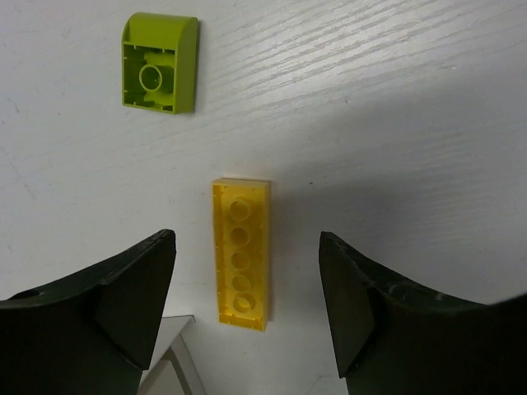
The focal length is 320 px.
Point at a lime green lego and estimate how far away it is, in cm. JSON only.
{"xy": [160, 43], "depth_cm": 15.4}
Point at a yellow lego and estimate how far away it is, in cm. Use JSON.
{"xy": [240, 201], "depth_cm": 18.0}
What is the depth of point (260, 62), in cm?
16.6
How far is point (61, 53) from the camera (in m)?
0.196
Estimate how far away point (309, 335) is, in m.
0.210
